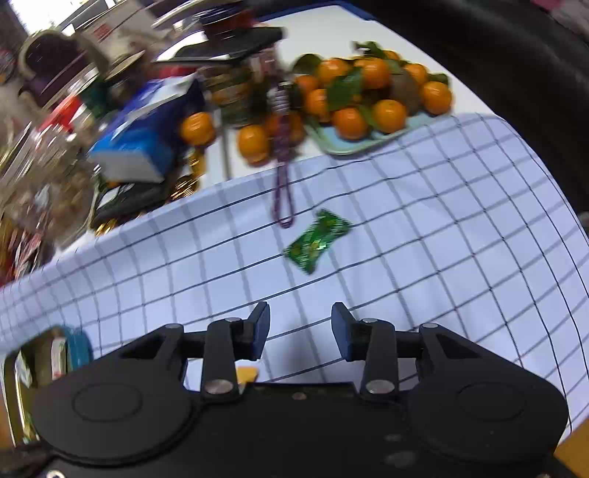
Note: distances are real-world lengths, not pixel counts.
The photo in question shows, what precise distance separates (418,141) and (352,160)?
0.082 m

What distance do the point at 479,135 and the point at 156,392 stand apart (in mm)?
361

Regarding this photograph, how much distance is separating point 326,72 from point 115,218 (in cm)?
31.3

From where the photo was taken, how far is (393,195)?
10.02 inches

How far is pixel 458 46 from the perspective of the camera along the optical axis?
0.554 metres

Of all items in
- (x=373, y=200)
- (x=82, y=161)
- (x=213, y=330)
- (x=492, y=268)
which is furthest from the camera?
(x=82, y=161)

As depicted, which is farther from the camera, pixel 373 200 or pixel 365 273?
pixel 373 200

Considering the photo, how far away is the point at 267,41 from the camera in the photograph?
0.662 ft

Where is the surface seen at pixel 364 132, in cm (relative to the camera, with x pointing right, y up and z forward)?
(6.9, 11.9, 27.8)

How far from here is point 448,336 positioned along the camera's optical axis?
0.252 feet

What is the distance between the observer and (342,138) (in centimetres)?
29.5

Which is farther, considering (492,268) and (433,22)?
(433,22)

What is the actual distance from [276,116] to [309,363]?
24.0 cm

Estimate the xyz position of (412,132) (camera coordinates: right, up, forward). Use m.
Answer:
(0.125, 0.124, 0.276)

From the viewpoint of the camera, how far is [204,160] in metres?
0.311

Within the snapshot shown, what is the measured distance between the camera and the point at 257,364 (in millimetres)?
211

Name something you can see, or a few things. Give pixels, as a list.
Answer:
- purple bead string (281, 191)

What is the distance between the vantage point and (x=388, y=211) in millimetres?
249
